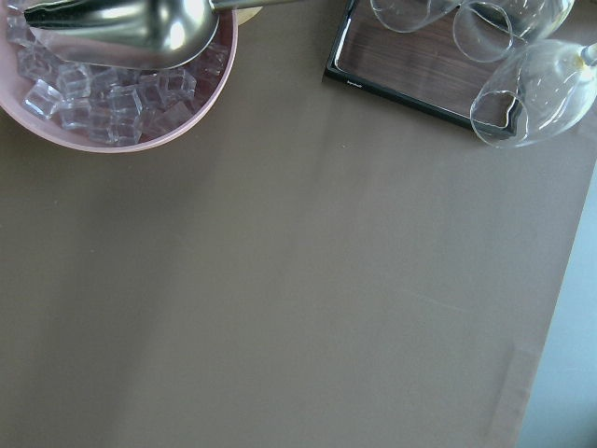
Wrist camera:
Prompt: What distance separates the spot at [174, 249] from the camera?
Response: 17 inches

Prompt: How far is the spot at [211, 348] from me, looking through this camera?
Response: 17 inches

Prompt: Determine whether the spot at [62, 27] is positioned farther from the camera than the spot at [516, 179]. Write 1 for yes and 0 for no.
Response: 0

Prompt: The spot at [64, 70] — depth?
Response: 14 inches

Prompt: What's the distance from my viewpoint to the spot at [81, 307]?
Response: 16 inches

